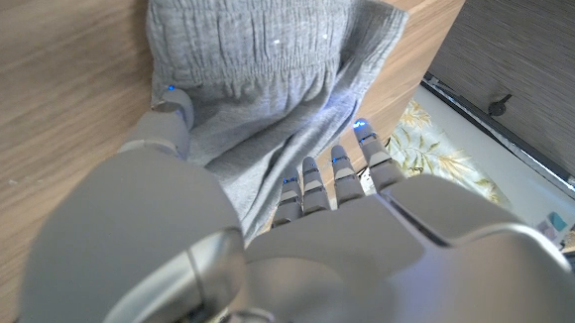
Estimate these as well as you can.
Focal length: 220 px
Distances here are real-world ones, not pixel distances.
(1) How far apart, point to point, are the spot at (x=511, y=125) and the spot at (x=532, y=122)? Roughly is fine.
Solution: 11 cm
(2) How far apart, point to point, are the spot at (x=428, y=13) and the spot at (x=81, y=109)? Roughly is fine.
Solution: 36 cm
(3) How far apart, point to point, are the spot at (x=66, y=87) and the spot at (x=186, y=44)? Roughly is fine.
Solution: 6 cm
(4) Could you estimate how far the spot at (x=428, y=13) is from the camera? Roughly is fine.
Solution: 28 cm
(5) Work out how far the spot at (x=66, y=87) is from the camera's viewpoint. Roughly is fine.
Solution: 12 cm
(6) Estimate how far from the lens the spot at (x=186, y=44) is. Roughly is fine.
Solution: 12 cm
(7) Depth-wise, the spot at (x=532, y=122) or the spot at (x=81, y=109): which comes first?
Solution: The spot at (x=81, y=109)
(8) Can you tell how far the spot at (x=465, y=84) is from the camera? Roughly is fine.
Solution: 146 cm
